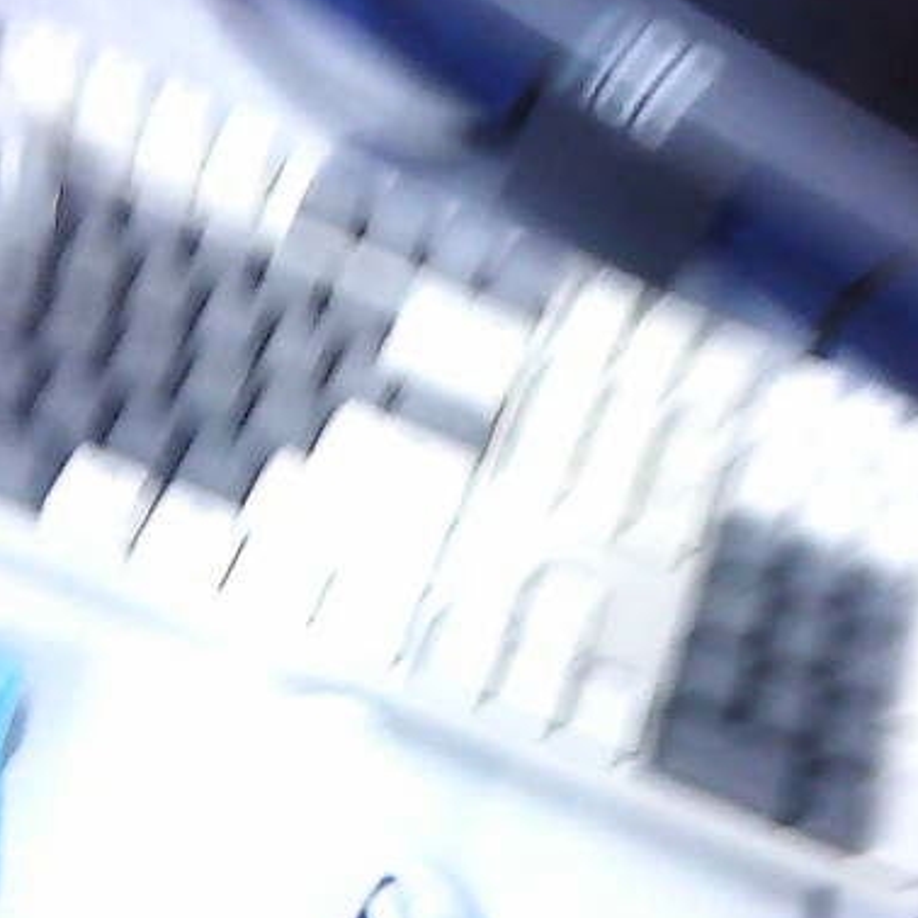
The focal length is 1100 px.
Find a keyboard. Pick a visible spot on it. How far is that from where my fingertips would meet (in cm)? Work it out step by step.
Where the fingertips would meet: at (411, 873), depth ≈ 9.6 cm
Keyboard: at (632, 550), depth ≈ 29.8 cm
Ahead = object depth - fingertip depth = 29.8 - 9.6 = 20.2 cm
Right of the fingertips ≈ 4.1 cm
Down from the fingertips ≈ -0.8 cm
Straight-line distance = sqrt(ahead^2 + right^2 + down^2) = sqrt(20.2^2 + 4.1^2 + (-0.8)^2) = 20.6 cm
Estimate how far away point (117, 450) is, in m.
0.278
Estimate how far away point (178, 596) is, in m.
0.275
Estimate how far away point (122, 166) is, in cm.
30.4
